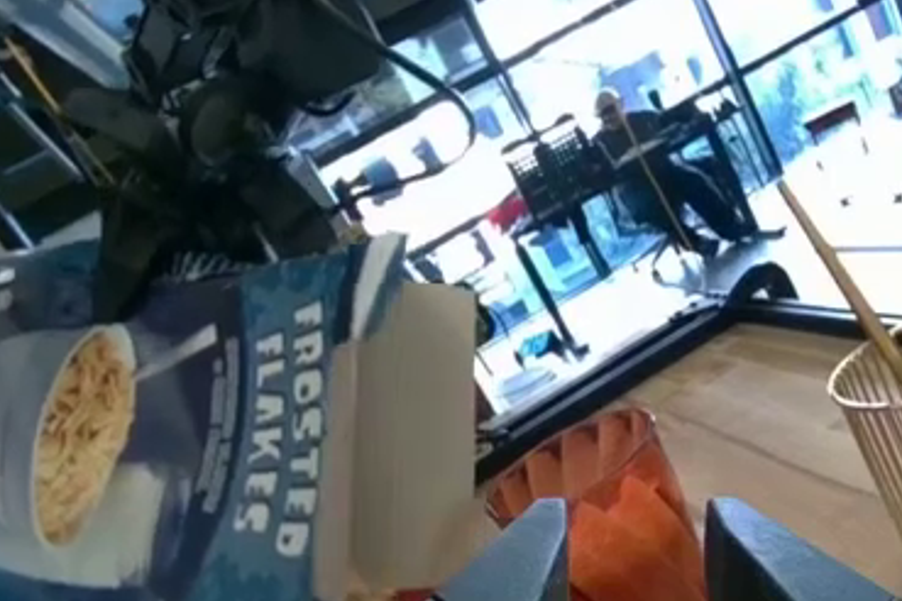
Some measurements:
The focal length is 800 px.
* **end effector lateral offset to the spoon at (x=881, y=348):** 0.127 m to the right
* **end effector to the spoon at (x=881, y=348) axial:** 0.237 m
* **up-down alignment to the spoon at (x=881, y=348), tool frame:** 0.040 m down
